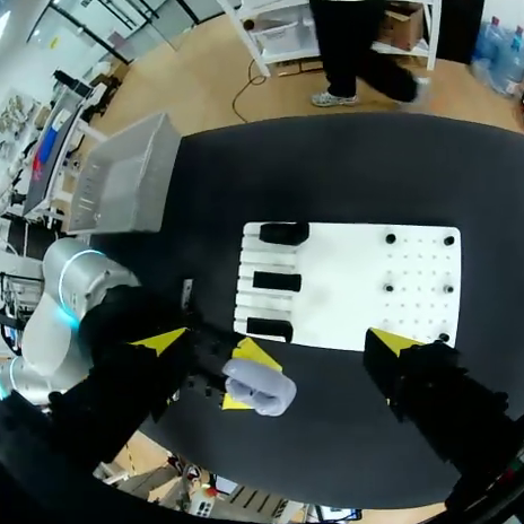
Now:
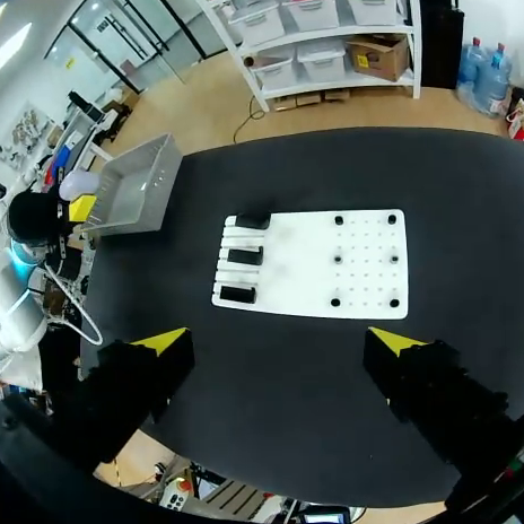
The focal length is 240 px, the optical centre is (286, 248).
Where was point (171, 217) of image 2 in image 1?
[172, 217]
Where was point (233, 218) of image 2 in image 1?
[254, 226]
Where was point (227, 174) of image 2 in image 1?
[240, 164]
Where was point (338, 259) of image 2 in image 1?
[389, 287]
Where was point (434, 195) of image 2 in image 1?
[488, 211]
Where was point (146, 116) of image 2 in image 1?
[137, 88]
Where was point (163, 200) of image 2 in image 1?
[161, 196]
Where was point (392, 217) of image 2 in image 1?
[450, 238]
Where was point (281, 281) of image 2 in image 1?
[320, 311]
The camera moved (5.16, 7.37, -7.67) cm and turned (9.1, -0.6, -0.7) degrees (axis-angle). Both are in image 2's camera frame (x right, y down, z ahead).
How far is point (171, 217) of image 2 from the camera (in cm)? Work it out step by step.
In image 1: (172, 217)
Lens distortion: too large to triangulate
Estimated depth ≈ 48.1 cm
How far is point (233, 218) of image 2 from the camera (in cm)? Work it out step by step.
In image 1: (254, 226)
Lens distortion: small
Without the rotation = (254, 226) rotated by (-9.1, 0.6, 0.7) degrees = (257, 264)
Parallax in y = 264 - 218 = 46 px
Pixels from centre = 264 - 248 = 16 px
Depth = (focal length · move down - pixels from centre · move ahead) / parallax = (240 · 7.37 - 16 · (-7.67)) / 46 = (1768.8 - (-122.72)) / 46 = 1891.52 / 46 = 41.1 cm
